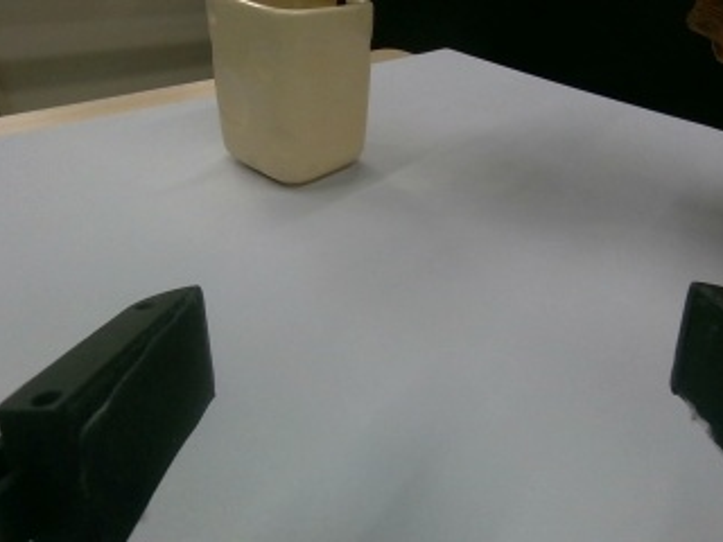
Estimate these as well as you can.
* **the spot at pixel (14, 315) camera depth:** 0.232 m.
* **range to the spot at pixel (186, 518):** 0.163 m.
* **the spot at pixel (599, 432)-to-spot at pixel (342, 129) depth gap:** 0.141 m.
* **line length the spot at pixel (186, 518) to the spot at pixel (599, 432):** 0.158 m.
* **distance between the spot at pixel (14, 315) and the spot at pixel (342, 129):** 0.212 m.
